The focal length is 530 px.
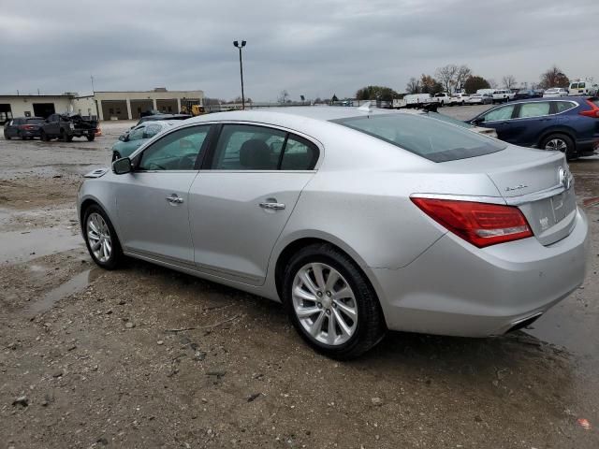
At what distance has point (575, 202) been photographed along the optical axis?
345 cm

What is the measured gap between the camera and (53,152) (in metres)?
25.0

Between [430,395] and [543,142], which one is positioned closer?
[430,395]

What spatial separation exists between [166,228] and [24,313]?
4.53 feet

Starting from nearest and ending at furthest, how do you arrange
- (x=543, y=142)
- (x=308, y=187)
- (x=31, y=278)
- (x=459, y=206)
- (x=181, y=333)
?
1. (x=459, y=206)
2. (x=308, y=187)
3. (x=181, y=333)
4. (x=31, y=278)
5. (x=543, y=142)

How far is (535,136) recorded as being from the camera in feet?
42.7

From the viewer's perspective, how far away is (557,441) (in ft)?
8.44

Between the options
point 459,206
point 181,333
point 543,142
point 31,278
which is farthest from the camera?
point 543,142

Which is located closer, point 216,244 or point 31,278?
point 216,244

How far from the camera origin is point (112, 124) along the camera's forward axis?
6838cm

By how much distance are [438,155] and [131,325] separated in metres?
2.61

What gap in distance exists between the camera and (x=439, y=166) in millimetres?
3000

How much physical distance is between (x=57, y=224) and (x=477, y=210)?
692 cm

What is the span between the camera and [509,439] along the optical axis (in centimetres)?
261

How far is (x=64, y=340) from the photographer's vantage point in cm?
385

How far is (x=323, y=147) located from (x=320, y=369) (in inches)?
55.5

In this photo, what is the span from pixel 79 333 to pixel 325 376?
196 centimetres

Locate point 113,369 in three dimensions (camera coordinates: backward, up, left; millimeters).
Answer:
(-3398, -935, 1201)

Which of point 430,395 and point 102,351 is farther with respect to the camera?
point 102,351

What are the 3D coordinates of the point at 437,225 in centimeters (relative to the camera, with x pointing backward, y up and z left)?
(-275, -1, -72)

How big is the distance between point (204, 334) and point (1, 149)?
29.6 metres

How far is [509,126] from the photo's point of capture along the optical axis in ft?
44.4

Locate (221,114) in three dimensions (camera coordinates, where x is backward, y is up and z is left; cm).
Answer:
(-426, 89, 63)
